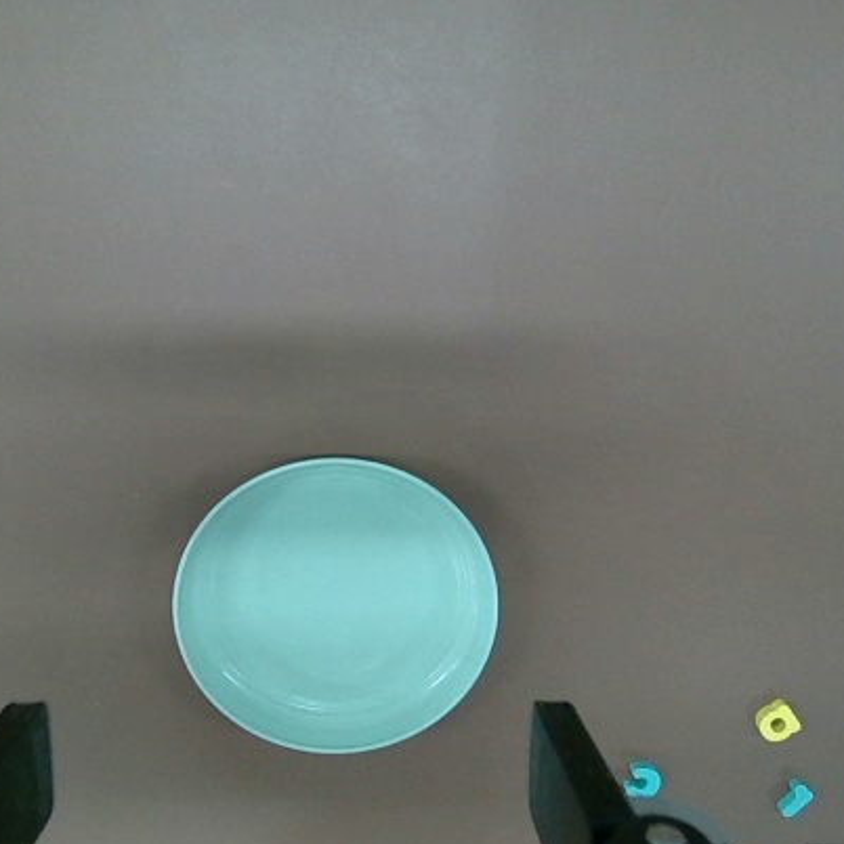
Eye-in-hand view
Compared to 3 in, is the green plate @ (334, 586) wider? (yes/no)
Yes.
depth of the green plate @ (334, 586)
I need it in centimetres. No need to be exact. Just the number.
51
